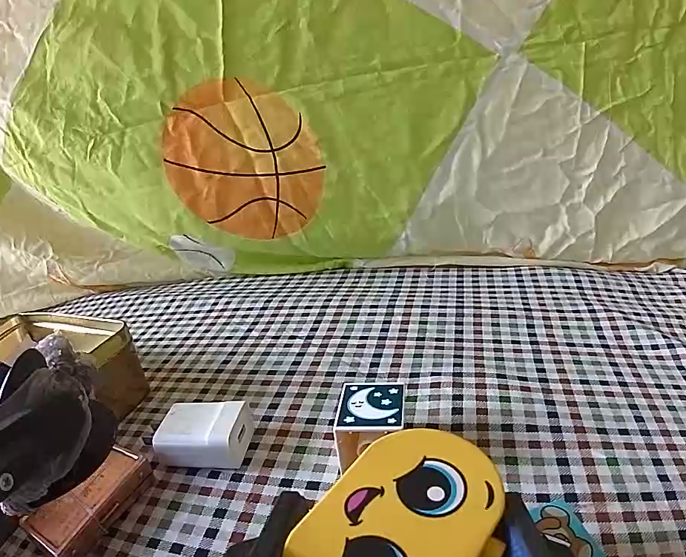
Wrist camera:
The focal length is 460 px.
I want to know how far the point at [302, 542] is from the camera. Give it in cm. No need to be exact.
9 centimeters

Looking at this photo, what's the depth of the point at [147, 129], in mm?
397 millimeters

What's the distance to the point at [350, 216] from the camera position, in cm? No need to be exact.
42 centimeters

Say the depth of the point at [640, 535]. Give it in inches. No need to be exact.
6 inches

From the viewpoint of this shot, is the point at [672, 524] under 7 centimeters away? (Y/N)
N

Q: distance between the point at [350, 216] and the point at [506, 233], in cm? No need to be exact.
15 centimeters

